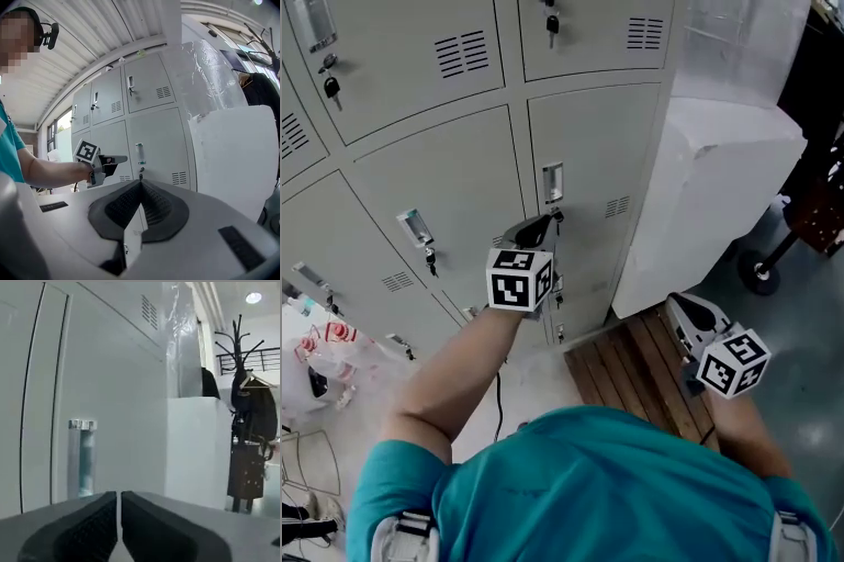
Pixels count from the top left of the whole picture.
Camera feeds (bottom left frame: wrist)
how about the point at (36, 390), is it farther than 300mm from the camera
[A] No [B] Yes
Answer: A
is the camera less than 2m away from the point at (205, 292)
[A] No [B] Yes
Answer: A
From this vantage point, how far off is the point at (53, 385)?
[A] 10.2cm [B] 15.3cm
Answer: B
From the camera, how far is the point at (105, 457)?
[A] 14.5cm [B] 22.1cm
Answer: B
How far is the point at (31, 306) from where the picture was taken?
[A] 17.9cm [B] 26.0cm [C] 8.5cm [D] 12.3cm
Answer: D
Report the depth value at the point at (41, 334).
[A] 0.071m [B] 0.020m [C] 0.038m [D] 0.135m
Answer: D
